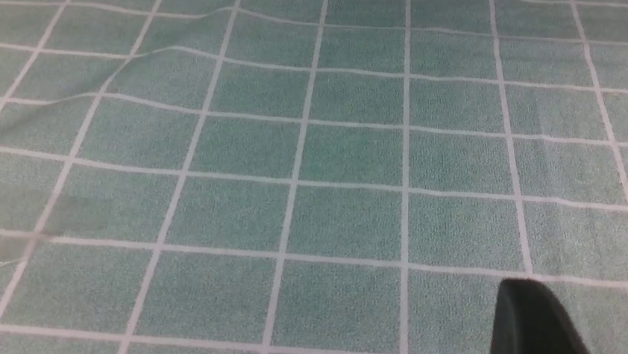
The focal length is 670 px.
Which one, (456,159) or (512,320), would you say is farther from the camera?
(456,159)

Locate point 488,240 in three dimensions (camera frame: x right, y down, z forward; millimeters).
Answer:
(80, 29, 307)

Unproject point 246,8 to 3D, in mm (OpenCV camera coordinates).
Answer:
(-43, -108, 430)

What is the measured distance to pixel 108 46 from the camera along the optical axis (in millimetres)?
407

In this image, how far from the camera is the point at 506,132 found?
1.175 ft

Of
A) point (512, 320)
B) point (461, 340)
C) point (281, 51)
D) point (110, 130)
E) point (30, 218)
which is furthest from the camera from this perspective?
point (281, 51)

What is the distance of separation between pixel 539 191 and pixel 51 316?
22.7cm

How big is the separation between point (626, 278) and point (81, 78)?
0.986ft

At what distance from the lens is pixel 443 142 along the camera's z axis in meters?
0.351

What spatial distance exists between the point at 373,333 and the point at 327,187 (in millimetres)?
82

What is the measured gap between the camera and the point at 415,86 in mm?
383

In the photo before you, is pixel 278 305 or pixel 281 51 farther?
pixel 281 51

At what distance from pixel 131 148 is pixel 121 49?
9.2 centimetres

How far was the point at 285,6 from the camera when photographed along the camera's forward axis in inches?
17.07

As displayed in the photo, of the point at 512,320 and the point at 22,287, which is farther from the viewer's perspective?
the point at 22,287

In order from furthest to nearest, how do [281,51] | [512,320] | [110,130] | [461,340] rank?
[281,51], [110,130], [461,340], [512,320]

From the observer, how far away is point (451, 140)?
1.156 feet

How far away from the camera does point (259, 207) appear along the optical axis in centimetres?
31.5

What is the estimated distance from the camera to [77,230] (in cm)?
30.2

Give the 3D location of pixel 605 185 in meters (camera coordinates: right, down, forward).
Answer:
(0.145, 0.004, 0.332)

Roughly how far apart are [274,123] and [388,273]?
0.109 meters

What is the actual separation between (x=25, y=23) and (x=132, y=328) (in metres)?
0.244

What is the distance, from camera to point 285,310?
0.277m
